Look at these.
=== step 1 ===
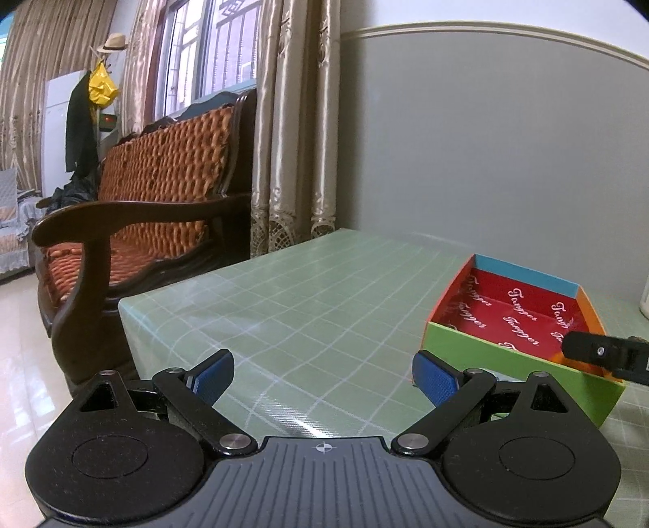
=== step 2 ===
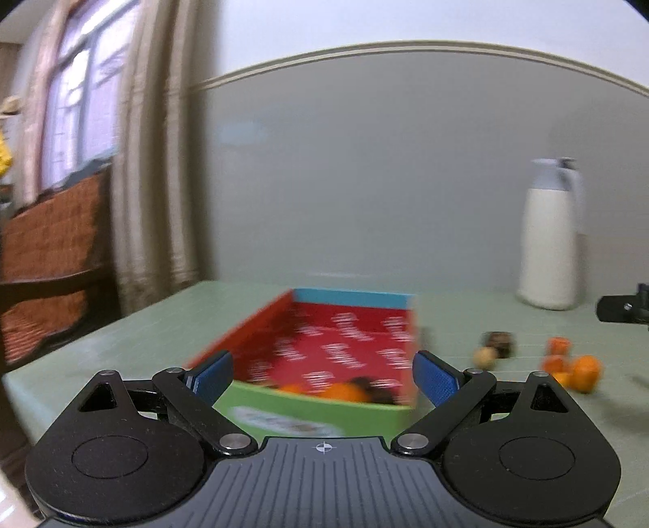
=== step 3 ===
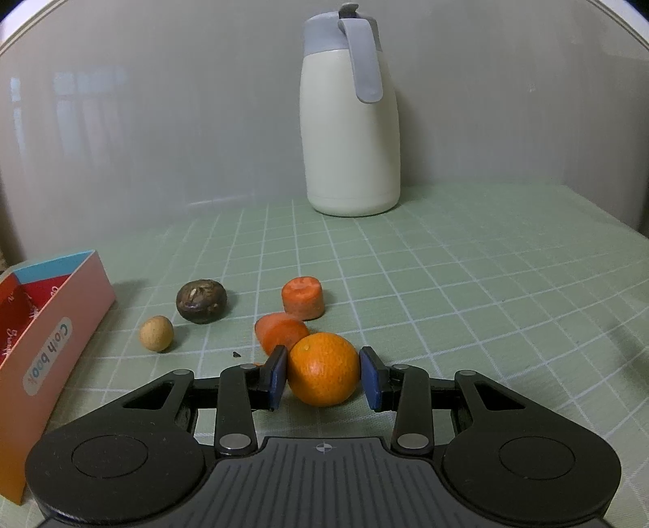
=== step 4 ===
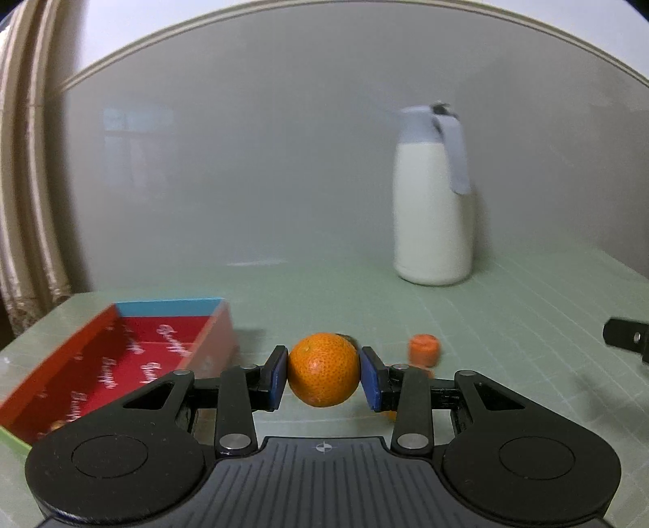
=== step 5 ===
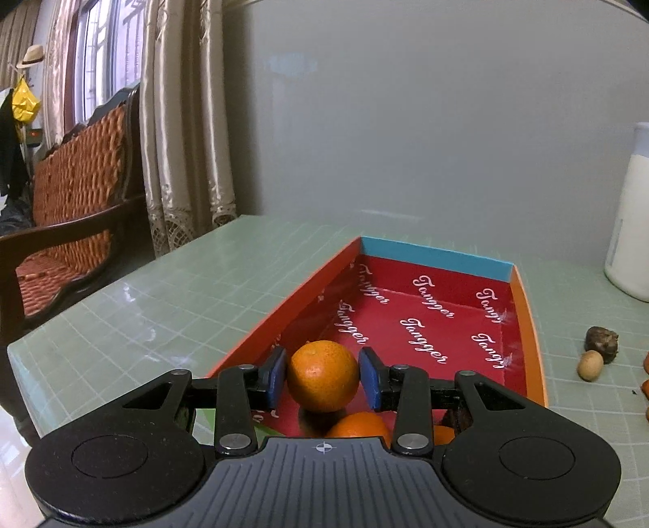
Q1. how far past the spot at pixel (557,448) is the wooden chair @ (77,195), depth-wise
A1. ~72.4 centimetres

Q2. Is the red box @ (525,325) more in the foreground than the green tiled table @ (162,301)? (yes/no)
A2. yes

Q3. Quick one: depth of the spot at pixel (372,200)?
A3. ~55.9 centimetres

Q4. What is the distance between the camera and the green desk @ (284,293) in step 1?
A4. ~37.0 centimetres

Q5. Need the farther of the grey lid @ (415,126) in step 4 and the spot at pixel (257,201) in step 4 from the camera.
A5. the spot at pixel (257,201) in step 4

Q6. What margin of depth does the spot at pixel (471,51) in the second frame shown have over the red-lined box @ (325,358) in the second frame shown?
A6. ~12.0 centimetres

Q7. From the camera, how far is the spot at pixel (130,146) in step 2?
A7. ~59.1 centimetres

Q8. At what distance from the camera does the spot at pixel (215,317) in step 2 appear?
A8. ~48.0 centimetres

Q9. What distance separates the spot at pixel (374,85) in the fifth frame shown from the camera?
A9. ~46.2 centimetres

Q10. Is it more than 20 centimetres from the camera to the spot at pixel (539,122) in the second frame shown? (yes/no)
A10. yes

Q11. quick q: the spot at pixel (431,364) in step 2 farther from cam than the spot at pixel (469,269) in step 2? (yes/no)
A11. no

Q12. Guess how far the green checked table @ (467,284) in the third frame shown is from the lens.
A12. ~23.6 centimetres

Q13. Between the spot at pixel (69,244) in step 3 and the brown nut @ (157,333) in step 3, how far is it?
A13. ~52.2 centimetres

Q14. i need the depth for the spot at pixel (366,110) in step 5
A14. ~49.1 centimetres

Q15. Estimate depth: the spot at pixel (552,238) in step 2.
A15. ~40.5 centimetres

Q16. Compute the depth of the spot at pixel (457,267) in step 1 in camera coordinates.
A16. ~50.7 centimetres

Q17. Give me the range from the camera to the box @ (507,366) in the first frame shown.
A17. ~17.1 centimetres

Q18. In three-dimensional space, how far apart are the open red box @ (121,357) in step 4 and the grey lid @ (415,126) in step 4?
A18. ~49.6 centimetres

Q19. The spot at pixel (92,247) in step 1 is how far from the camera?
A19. ~48.4 centimetres

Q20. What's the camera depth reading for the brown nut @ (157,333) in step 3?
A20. ~18.9 centimetres

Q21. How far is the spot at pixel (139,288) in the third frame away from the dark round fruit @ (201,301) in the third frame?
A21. ~12.0 centimetres

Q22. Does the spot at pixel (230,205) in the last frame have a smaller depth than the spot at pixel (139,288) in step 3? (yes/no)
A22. no

